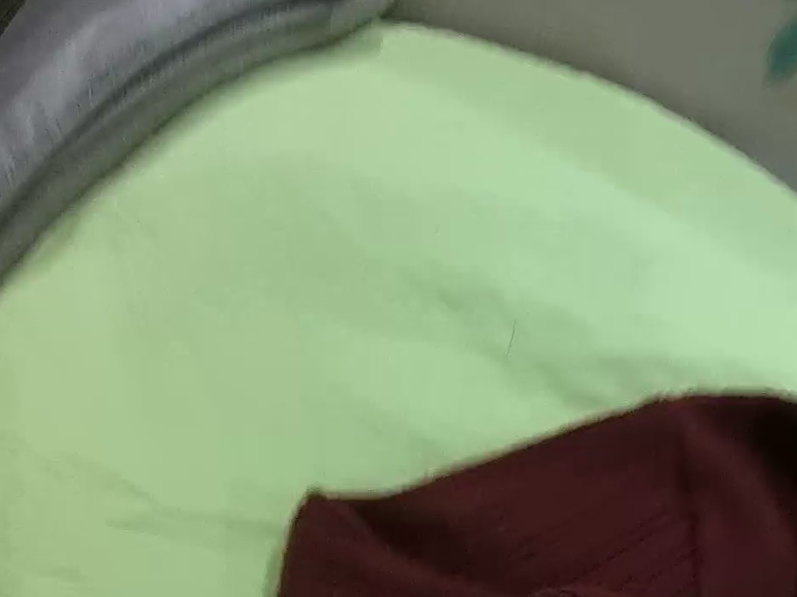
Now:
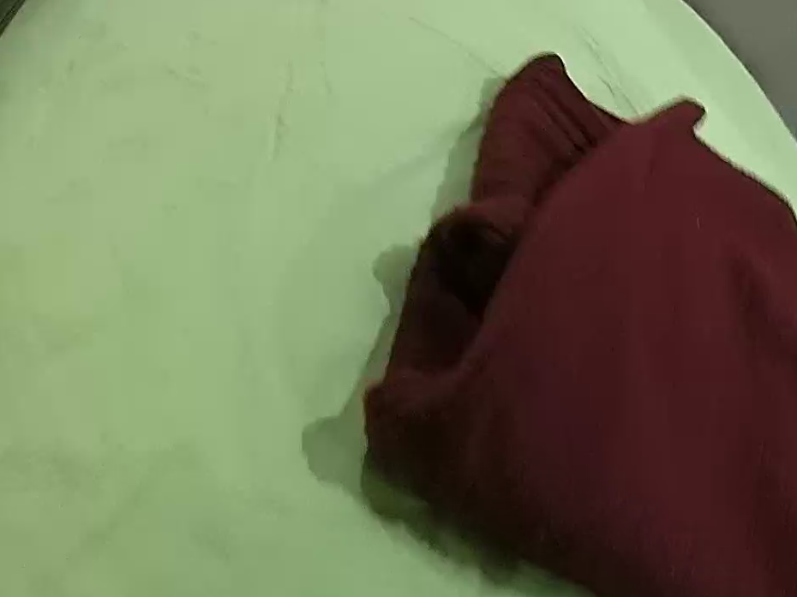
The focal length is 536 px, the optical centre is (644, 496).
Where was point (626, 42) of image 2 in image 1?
[493, 226]
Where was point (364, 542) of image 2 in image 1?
out of view
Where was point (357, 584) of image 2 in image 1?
out of view
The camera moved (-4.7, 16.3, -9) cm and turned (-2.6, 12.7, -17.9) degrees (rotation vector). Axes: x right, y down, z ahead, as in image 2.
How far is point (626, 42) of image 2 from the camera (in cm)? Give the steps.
Match in image 1: (493, 226)
Lens distortion: too large to triangulate
Depth ≈ 24.9 cm
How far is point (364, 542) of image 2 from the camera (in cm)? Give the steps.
Match in image 1: out of view, so can't triangulate
Depth ≈ 9.8 cm
